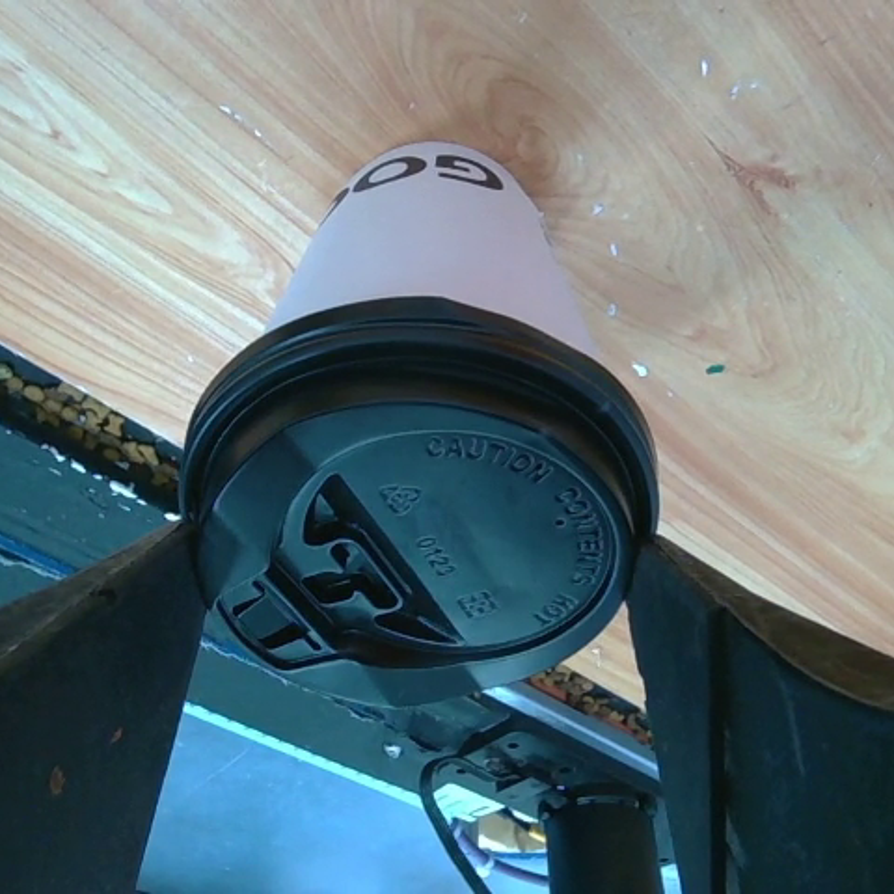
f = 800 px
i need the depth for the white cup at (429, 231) The camera is 16.3 centimeters from the white cup at (429, 231).
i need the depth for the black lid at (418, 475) The camera is 13.1 centimeters from the black lid at (418, 475).
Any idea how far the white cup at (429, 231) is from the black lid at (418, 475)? approx 5.8 centimeters
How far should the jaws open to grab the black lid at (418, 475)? roughly 7.9 centimeters
